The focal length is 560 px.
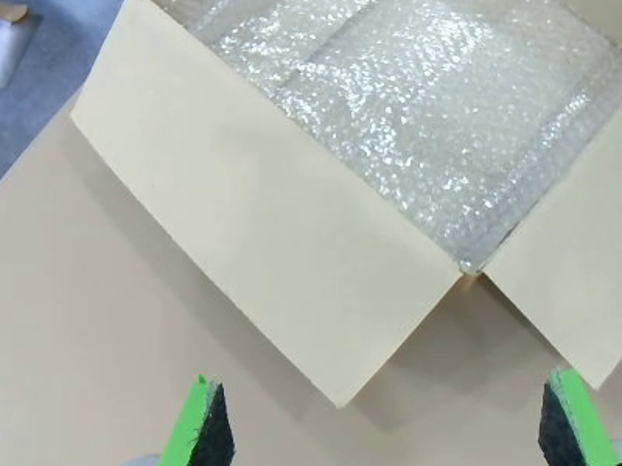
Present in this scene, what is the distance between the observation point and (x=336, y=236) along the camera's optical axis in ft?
1.13

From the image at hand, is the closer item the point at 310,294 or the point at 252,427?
the point at 310,294

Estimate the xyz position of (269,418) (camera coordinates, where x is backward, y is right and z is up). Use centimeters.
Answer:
(-41.7, -3.3, -14.2)

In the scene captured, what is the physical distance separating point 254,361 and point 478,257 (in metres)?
0.19

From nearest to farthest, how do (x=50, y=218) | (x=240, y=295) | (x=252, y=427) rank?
(x=240, y=295)
(x=252, y=427)
(x=50, y=218)

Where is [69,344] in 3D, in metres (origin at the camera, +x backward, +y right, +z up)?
(-0.465, -0.216, -0.098)

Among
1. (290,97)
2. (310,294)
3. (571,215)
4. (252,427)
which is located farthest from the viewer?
(290,97)

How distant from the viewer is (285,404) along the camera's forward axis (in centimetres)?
41.6

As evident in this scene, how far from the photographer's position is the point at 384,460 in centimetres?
39.2

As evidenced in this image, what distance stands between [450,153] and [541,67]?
109 millimetres

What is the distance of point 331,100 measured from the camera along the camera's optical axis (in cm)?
44.9

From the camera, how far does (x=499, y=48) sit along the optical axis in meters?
0.43

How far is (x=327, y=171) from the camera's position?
13.49 inches

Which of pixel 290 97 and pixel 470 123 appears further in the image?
pixel 290 97

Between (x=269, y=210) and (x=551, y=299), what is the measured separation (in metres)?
0.18

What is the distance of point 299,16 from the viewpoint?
46.9 cm

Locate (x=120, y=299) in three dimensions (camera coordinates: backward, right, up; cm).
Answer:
(-46.3, -16.4, -5.6)

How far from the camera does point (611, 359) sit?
0.32 meters

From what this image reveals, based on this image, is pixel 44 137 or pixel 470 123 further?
pixel 44 137

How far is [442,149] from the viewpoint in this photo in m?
0.42

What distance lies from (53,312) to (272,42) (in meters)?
0.31

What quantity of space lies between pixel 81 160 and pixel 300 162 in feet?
0.86
